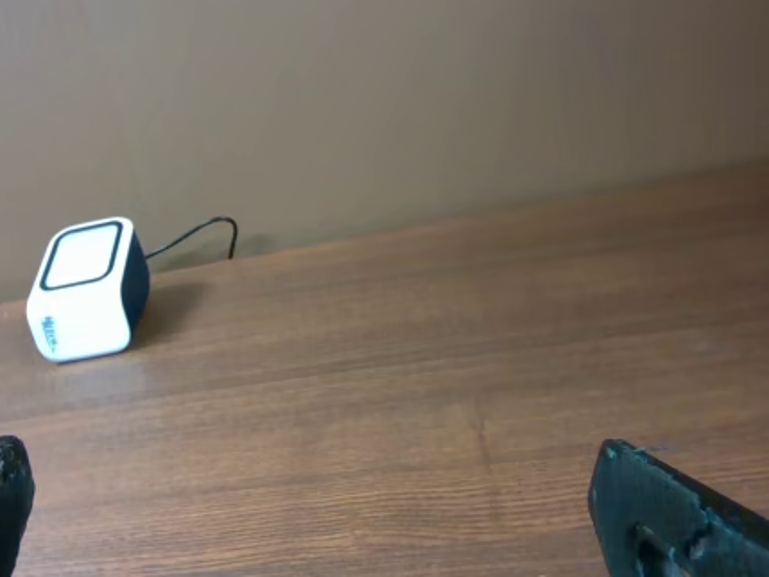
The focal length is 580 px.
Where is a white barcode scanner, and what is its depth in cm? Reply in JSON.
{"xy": [92, 284], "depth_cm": 50.8}
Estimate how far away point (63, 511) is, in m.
0.358
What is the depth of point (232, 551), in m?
0.306
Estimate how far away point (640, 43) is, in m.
0.557
